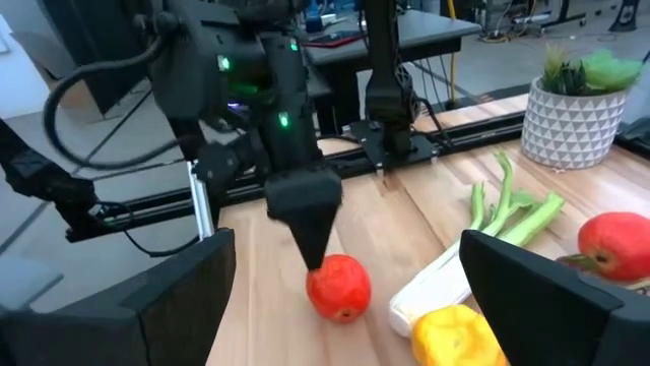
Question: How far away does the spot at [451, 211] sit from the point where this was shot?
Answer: About 51.0 centimetres.

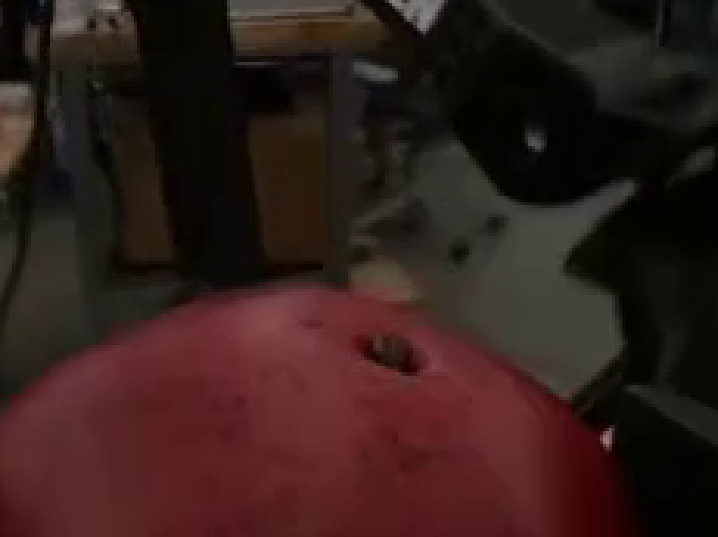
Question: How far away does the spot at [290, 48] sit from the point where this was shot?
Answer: About 223.0 centimetres.

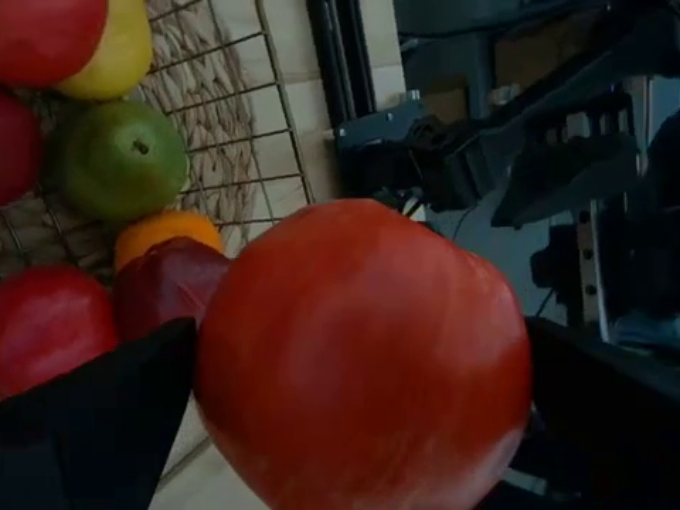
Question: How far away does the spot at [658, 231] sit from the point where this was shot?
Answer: About 24.7 centimetres.

